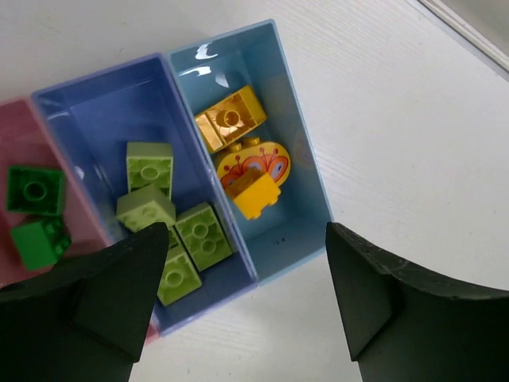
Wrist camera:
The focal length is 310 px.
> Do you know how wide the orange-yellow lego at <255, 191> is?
32 millimeters
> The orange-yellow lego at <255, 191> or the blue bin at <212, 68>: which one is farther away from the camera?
the blue bin
